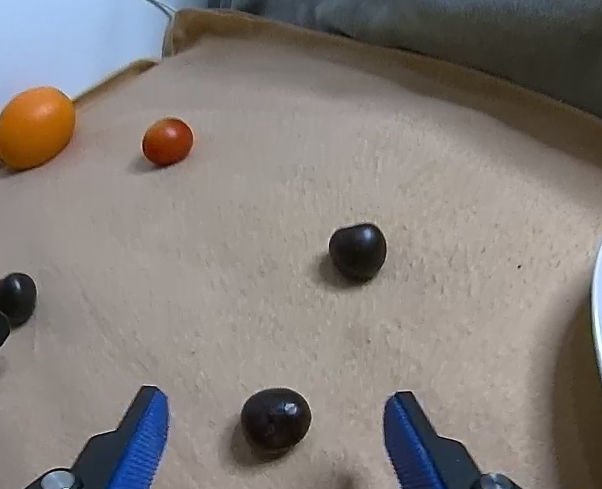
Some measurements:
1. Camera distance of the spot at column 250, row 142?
Approximately 27.1 cm.
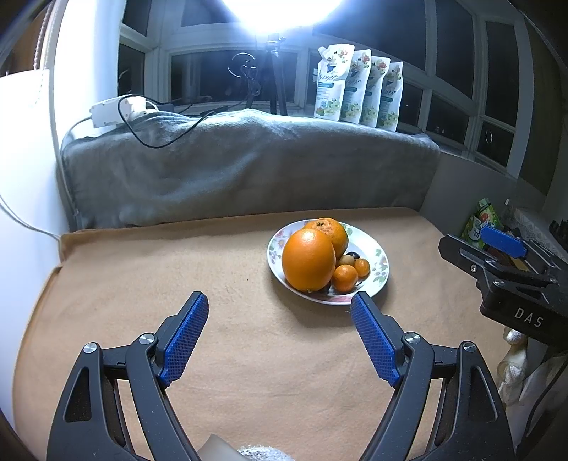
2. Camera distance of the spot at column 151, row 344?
Approximately 6.6 cm.
